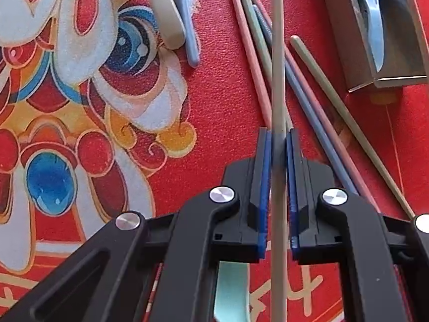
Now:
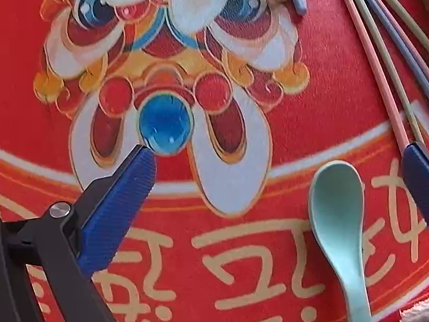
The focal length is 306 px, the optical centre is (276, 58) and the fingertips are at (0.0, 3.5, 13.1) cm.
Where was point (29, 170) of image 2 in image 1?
out of view
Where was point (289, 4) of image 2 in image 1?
[181, 53]
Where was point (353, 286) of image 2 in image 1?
out of view
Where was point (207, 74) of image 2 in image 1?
[89, 133]
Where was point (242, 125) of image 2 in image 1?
[124, 190]
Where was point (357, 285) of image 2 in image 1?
out of view
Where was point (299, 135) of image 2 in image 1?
[183, 201]
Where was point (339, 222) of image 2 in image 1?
[224, 285]
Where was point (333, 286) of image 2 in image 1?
out of view
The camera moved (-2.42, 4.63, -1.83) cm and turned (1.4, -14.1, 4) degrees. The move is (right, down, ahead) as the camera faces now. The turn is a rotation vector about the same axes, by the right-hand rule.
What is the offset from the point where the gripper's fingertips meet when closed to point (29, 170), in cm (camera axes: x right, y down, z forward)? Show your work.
In image 1: out of view, so can't triangulate
Estimated depth: about 14.2 cm
Right of the camera: about -16.3 cm
Down from the camera: about 7.4 cm
From the fingertips = (right, down, depth) - fingertips = (-16.3, 7.4, 14.2) - (0.0, 3.5, 13.1) = (-16.3, 3.9, 1.1) cm
Is that point where the fingertips would close? no
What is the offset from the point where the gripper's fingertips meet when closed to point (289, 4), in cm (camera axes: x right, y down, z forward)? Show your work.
In image 1: (181, 53)
Lens distortion: small
With the camera's turn undone = (181, 53) rotated by (-1.4, 14.1, -4) degrees = (259, 64)
Parallax in y = 64 - 4 = 60 px
Pixels from centre = 64 - 58 = 6 px
Depth = (focal length * move down - pixels from centre * move ahead) / parallax = (306 * 4.63 - 6 * (-1.83)) / 60 = (1416.78 - (-10.98)) / 60 = 1427.76 / 60 = 23.8 cm
Right of the camera = (x - centre x) * depth / focal length = (289 - 276) * 23.8 / 306 = 1.0 cm
Down from the camera = (y - centre y) * depth / focal length = (4 - 58) * 23.8 / 306 = -4.2 cm
From the fingertips = (right, down, depth) - fingertips = (1.0, -4.2, 23.8) - (0.0, 3.5, 13.1) = (1.0, -7.7, 10.7) cm
Is that point where the fingertips would close? no
